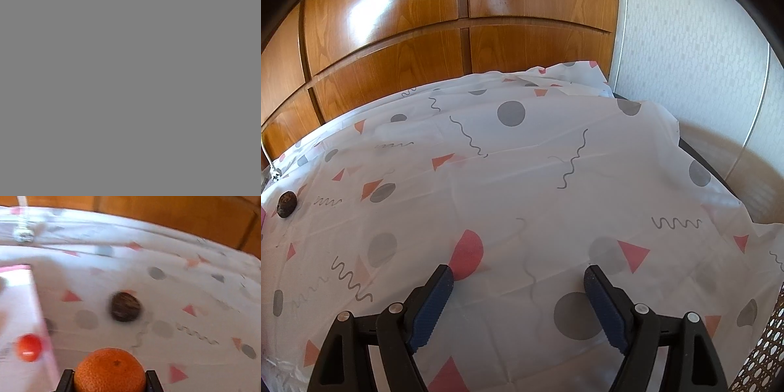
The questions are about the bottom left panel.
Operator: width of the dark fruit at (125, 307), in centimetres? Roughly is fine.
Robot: ~4 cm
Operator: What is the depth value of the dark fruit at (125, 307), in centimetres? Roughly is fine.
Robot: ~26 cm
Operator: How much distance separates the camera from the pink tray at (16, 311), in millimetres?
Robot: ~246 mm
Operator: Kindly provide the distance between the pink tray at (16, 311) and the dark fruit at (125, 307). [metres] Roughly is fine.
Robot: ~0.14 m
